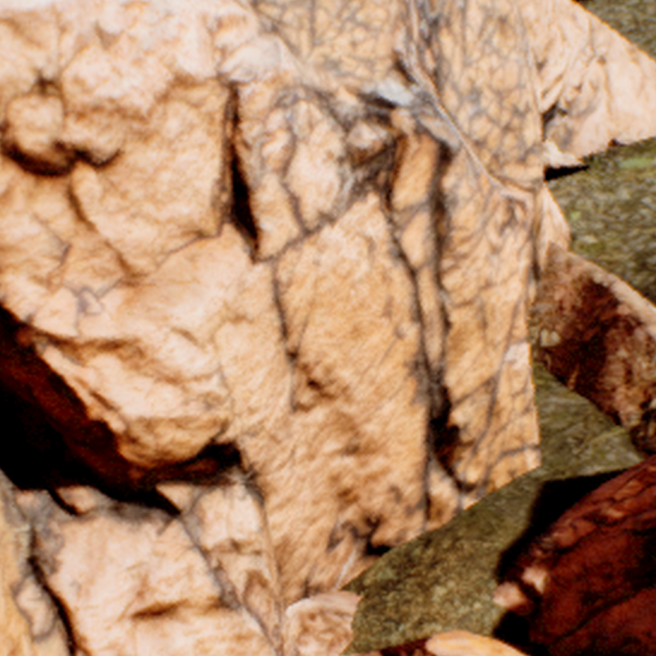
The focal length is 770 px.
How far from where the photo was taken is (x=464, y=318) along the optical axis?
19.6 metres

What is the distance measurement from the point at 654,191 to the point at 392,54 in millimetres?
23140

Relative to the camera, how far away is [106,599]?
47.1ft

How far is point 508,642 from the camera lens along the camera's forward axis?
1844 centimetres

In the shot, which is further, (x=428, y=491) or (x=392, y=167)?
(x=428, y=491)

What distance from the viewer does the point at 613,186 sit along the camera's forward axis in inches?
1481

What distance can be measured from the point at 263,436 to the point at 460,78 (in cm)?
1060

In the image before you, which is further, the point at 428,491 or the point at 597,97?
the point at 597,97

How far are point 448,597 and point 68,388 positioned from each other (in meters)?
11.5

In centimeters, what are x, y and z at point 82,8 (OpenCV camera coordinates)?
(-409, -520, 1316)

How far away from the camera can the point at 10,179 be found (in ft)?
42.5

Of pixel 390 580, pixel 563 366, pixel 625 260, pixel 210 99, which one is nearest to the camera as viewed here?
pixel 210 99

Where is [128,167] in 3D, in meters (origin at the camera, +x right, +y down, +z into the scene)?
(-3.61, -2.82, 14.01)

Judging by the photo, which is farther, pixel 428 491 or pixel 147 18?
pixel 428 491

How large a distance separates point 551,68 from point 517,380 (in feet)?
62.3

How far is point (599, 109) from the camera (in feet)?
136

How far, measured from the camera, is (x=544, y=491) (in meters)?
23.3

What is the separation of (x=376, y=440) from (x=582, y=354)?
39.4 feet

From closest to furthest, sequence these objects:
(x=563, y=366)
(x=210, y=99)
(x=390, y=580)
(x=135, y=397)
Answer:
(x=135, y=397) < (x=210, y=99) < (x=390, y=580) < (x=563, y=366)

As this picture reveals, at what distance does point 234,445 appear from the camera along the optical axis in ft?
50.0

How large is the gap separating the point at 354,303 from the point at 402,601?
26.9 feet

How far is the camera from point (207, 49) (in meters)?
15.4

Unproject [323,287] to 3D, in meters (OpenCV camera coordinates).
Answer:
(-0.14, -0.76, 16.05)
